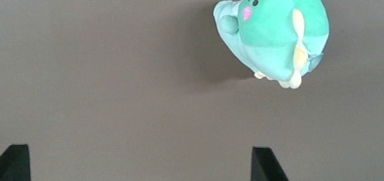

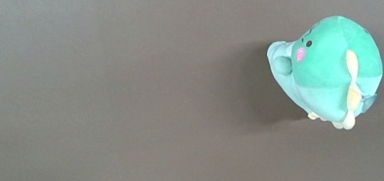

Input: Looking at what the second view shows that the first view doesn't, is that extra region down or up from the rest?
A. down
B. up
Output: B
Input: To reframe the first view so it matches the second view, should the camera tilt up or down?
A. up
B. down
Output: A
